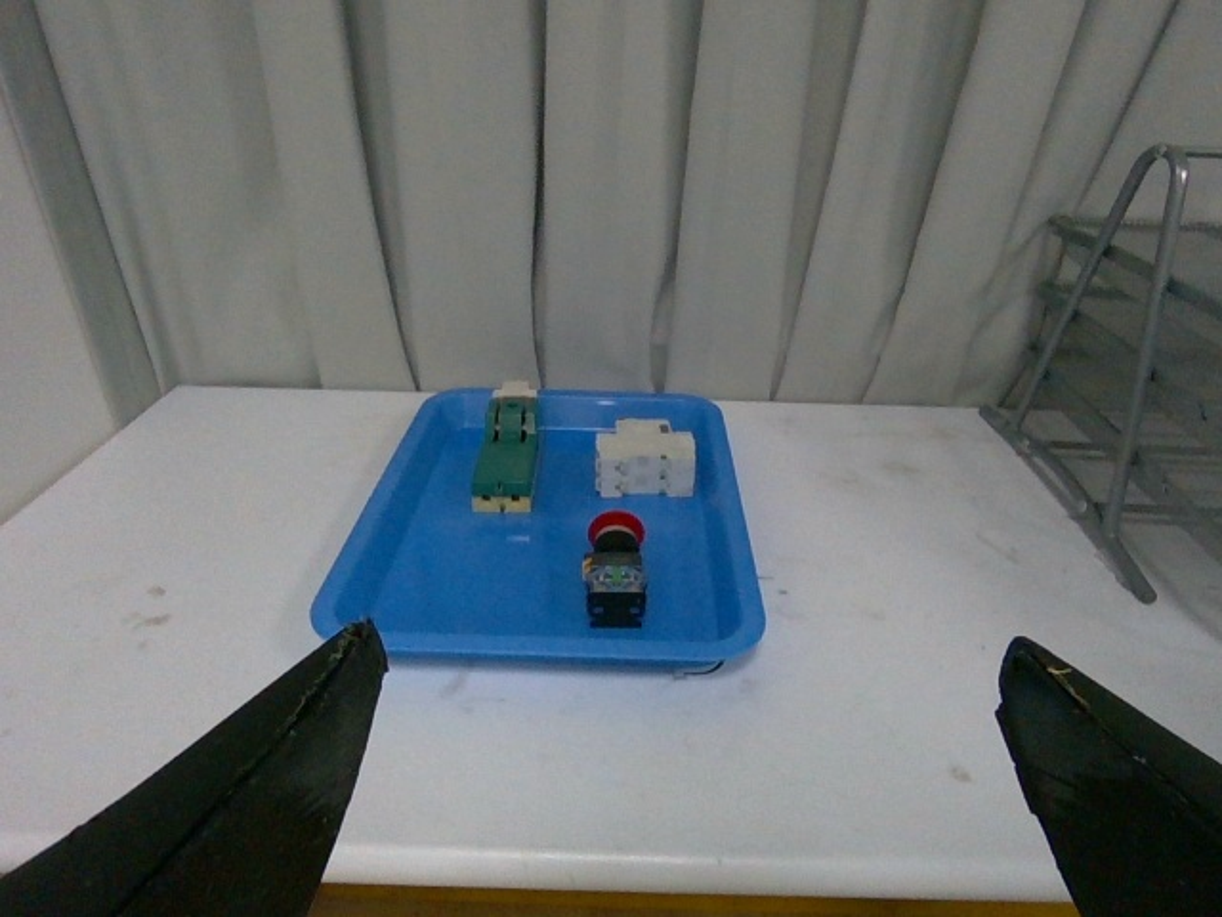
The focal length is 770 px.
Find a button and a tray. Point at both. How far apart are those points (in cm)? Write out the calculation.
Button: at (615, 566), depth ≈ 47.1 cm
Tray: at (430, 575), depth ≈ 50.9 cm
Gap in the image plane ≈ 12.4 cm
Depth gap = 50.9 - 47.1 = 3.8 cm
Straight-line distance = √(gap in the image plane² + depth gap²) = √(12.4² + 3.8²) = 13.0 cm
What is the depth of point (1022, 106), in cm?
56.8
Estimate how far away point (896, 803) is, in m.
0.371
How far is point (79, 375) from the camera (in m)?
0.639
